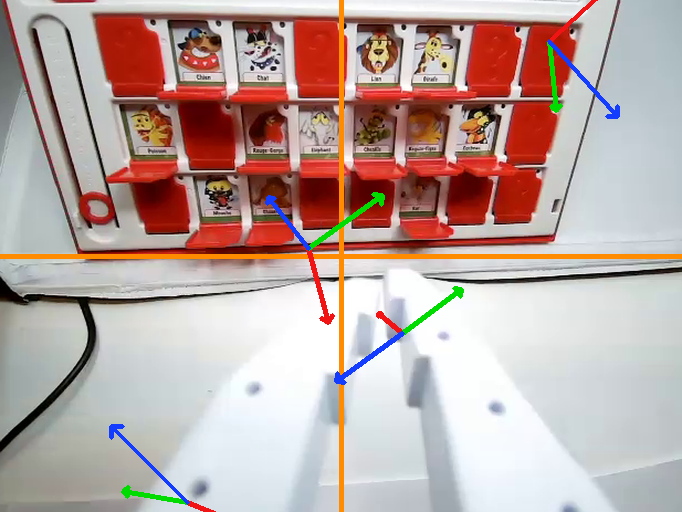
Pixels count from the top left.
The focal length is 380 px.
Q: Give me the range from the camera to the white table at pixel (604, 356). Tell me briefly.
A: Its depth is about 269 millimetres.
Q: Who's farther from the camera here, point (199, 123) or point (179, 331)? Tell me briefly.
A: Point (179, 331).
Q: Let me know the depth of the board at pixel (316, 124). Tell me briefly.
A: Estimated at 223 millimetres.
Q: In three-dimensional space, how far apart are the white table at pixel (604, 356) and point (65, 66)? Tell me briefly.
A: Just about 368 millimetres.
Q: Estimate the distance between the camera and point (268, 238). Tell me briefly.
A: That's 228 millimetres.
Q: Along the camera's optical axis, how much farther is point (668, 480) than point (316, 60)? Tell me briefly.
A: Estimated 43 millimetres.
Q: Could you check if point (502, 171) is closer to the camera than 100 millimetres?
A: no
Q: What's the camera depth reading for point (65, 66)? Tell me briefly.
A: It's roughly 187 millimetres from the lens.
